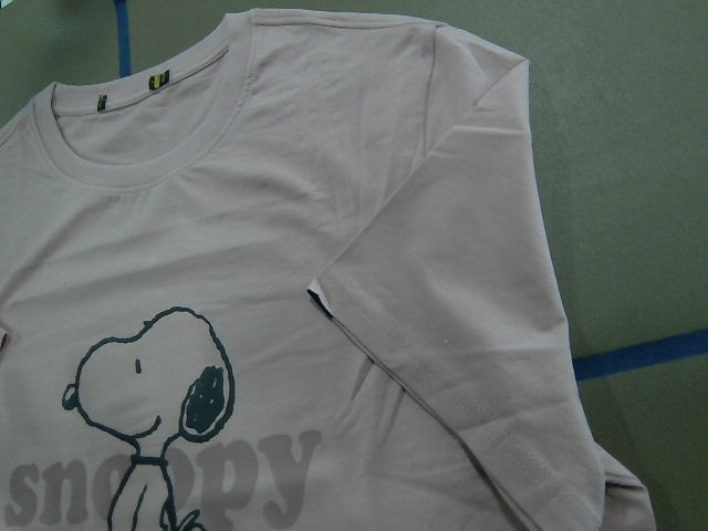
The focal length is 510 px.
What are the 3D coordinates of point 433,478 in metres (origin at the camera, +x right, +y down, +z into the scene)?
(0.036, 0.099, 0.237)

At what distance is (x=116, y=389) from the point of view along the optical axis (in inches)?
12.11

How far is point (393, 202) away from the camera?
275 millimetres

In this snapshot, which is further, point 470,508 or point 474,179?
point 474,179

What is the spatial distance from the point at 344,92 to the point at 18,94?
28.5cm

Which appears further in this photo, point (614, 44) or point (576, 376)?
point (614, 44)

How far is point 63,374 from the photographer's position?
324 millimetres

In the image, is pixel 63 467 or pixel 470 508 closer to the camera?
pixel 470 508

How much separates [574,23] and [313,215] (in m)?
0.173

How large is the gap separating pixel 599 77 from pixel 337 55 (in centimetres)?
14.9

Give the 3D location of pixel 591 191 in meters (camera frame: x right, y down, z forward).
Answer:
(0.113, -0.035, 0.246)

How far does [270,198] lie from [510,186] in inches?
5.40

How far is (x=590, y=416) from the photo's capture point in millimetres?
223

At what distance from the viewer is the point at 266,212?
303 mm

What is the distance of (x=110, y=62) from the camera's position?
382 mm

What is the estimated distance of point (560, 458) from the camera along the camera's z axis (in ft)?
0.703

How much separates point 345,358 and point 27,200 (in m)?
0.277

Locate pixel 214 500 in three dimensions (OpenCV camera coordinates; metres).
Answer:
(-0.074, 0.125, 0.269)

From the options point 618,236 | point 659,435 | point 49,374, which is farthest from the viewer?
point 49,374

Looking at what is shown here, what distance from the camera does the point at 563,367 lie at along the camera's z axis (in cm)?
22.2

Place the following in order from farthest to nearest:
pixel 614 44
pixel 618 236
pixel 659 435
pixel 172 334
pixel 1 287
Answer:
1. pixel 1 287
2. pixel 172 334
3. pixel 614 44
4. pixel 618 236
5. pixel 659 435

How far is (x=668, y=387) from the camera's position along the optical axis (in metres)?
0.216

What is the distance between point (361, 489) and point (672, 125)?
0.748 ft
